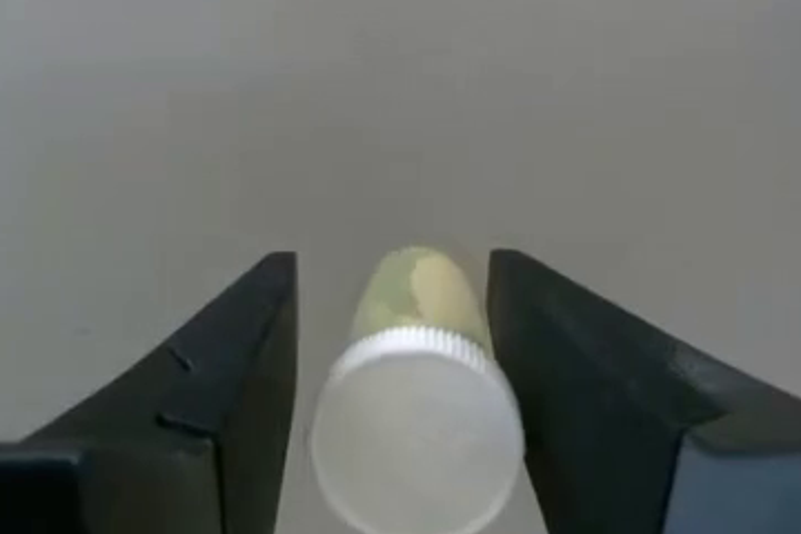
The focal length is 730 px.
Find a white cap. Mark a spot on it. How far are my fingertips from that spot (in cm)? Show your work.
Where the fingertips would meet: pixel (406, 292), depth ~ 10.9 cm
White cap: pixel (410, 426), depth ~ 8.6 cm
Ahead = object depth - fingertip depth = 8.6 - 10.9 = -2.3 cm
Right of the fingertips ~ -0.2 cm
Down from the fingertips ~ 1.2 cm
Distance = sqrt(ahead**2 + right**2 + down**2) = sqrt((-2.3)**2 + (-0.2)**2 + 1.2**2) = 2.6 cm
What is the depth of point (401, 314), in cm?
9.7
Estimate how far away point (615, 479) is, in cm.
7.3
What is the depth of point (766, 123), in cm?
14.8
